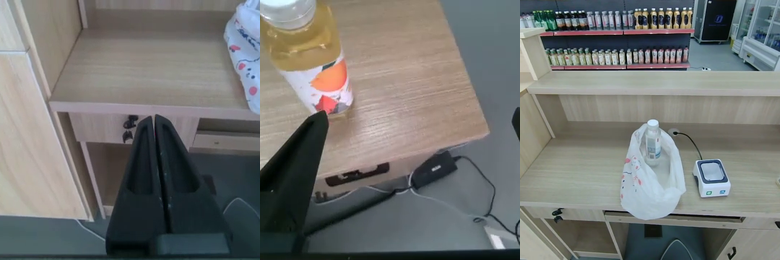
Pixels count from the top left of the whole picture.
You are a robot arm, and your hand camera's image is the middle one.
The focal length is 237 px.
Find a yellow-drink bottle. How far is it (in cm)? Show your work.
Pixel: (304, 59)
Edges: (272, 63), (341, 44)
Apparent span = √((341 - 272)² + (63 - 44)²) = 72 px
Real span ≈ 5.8 cm
Distance = focal length × real span / apparent span = 237 × 5.8 / 72 = 19.1 cm
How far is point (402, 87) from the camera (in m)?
0.355
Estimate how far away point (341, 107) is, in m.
0.299
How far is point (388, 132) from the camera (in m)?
0.332
